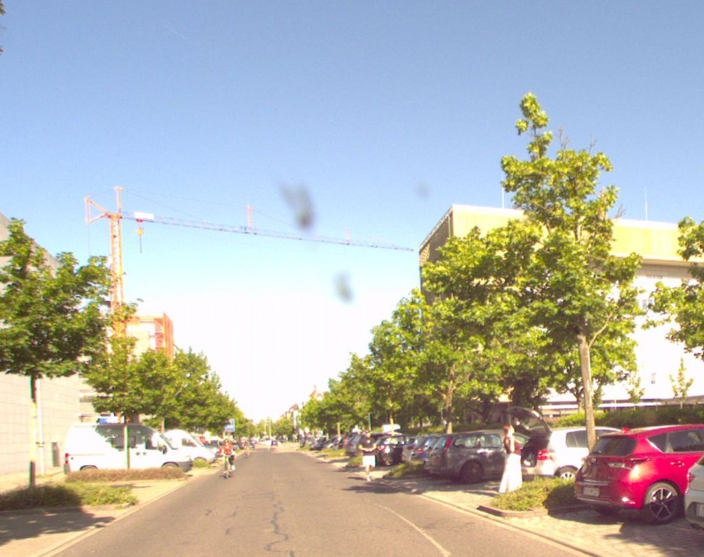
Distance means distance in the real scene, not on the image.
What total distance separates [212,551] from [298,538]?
124cm

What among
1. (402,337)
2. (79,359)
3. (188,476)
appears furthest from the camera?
(188,476)

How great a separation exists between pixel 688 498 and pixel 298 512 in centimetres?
903

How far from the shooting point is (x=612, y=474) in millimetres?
8908

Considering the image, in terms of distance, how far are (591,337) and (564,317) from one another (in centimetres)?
109

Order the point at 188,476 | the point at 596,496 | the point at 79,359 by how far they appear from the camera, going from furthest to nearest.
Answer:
1. the point at 188,476
2. the point at 79,359
3. the point at 596,496

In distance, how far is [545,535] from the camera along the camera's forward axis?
28.5 feet

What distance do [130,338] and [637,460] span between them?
26309mm

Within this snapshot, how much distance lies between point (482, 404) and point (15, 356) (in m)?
33.0

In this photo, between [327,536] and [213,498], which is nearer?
[327,536]

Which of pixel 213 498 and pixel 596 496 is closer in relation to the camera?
pixel 596 496

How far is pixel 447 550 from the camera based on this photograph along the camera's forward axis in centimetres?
815

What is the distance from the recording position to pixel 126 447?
32932mm

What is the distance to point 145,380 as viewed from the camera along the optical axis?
3157cm

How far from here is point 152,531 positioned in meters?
12.8

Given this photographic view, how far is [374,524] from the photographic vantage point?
36.6ft

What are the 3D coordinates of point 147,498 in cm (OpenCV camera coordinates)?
(-617, 677, 2149)

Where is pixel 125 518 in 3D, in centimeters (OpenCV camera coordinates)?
(-511, 550, 1605)

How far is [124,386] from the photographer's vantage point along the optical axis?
3002 cm

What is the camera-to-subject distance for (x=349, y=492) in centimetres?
1853

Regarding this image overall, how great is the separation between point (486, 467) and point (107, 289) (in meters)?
11.0

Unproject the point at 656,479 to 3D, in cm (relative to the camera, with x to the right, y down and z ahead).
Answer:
(443, 280, 859)

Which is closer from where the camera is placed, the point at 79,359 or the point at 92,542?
the point at 92,542
